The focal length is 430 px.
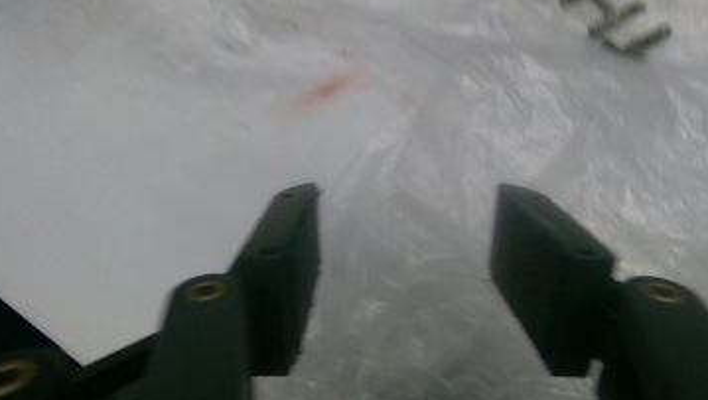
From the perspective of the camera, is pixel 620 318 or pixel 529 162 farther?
pixel 529 162

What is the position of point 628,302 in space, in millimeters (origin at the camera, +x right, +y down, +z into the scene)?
(44, 16, 66)

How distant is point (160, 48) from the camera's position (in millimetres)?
205

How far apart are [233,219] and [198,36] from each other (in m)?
0.110

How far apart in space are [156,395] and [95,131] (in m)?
0.160

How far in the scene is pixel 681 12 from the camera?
18.4 cm

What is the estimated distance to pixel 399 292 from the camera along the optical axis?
0.415ft

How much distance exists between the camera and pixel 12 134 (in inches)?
7.14

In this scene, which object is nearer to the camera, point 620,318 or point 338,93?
point 620,318

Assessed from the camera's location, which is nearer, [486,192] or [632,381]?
[632,381]

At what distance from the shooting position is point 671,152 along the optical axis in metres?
0.141

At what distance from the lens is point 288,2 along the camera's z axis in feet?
0.695

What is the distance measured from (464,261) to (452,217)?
17 mm

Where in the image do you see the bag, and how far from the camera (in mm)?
(409, 294), 126 mm

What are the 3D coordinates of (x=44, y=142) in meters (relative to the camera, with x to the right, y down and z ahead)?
(-0.125, -0.023, 0.177)

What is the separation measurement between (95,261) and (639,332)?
0.151 m

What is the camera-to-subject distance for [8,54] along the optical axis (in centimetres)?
21.4

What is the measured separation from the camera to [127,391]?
0.064 m
